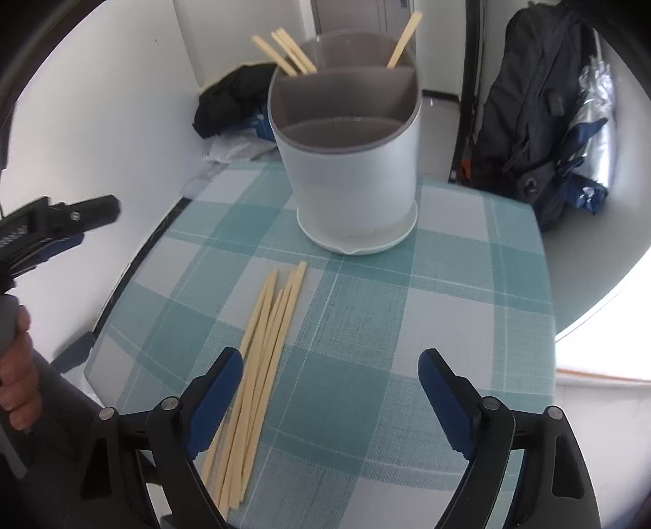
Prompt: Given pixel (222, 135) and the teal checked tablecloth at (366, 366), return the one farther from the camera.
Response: Pixel (222, 135)

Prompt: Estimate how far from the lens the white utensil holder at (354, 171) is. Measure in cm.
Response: ~14.4 cm

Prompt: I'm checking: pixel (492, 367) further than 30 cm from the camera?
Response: Nope

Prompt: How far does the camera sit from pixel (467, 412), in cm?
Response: ~6.4 cm

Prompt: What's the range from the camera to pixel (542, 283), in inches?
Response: ~6.9 in

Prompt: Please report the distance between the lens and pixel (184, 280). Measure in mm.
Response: ~226 mm

